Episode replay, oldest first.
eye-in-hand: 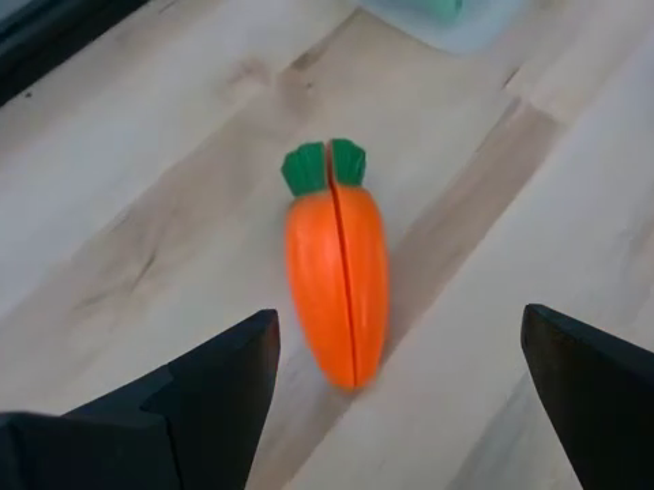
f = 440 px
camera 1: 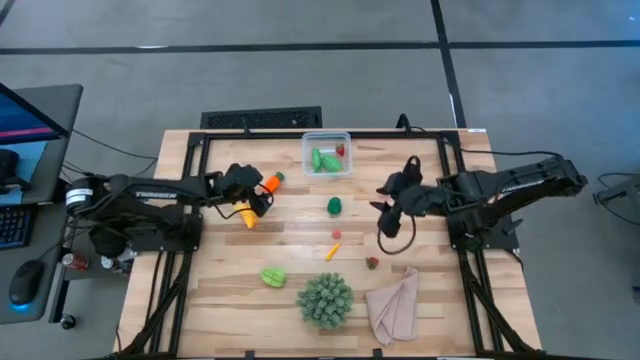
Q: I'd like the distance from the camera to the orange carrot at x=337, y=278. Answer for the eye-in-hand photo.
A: 149mm
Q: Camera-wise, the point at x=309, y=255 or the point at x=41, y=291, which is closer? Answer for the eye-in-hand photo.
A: the point at x=309, y=255
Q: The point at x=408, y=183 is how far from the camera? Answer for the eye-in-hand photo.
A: 199mm
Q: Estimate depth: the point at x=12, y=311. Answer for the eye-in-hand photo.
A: 190mm
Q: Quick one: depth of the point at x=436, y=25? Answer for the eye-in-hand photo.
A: 232mm
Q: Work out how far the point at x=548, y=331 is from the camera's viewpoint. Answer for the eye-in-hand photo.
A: 89mm
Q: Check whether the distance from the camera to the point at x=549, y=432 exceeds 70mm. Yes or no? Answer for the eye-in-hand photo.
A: yes
